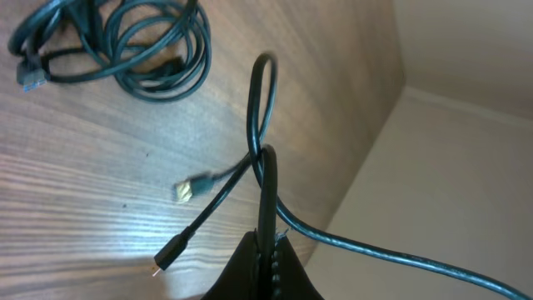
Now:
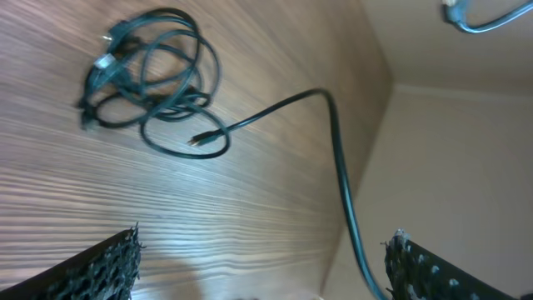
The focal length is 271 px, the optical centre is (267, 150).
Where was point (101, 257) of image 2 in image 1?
on the gripper
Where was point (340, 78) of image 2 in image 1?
[351, 72]
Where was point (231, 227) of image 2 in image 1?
[208, 220]
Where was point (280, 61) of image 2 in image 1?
[290, 43]
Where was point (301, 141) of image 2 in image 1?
[299, 135]
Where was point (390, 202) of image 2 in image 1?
[377, 209]
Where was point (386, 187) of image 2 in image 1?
[376, 192]
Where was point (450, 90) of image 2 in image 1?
[462, 103]
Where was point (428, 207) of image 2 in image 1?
[415, 219]
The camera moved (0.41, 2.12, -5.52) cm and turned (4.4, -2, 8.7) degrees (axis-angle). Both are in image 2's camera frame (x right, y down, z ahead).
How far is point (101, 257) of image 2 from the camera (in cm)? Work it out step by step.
In image 1: it moves with the camera, so can't triangulate
Estimated depth ≈ 7.3 cm
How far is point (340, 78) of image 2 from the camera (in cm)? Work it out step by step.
In image 1: (351, 72)
Lens distortion: small
Corrected for the turn = (351, 72) rotated by (-4.4, 2, -8.7) degrees = (348, 81)
Disparity in x = 348 − 340 = 8 px, too small to triangulate
Estimated depth ≈ 64.1 cm
